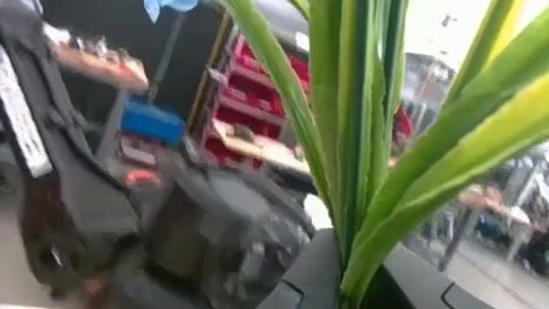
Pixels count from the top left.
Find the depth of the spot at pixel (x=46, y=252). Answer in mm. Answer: The spot at pixel (x=46, y=252) sits about 306 mm away.
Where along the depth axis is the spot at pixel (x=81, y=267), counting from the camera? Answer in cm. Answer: 30.3 cm, roughly.
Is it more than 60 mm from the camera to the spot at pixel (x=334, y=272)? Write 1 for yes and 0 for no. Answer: 1
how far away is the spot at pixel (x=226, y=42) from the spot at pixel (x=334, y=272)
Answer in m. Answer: Somewhere around 4.244 m.
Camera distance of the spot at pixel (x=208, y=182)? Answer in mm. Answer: 295 mm from the camera.
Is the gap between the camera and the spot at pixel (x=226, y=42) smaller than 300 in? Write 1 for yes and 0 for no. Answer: 1
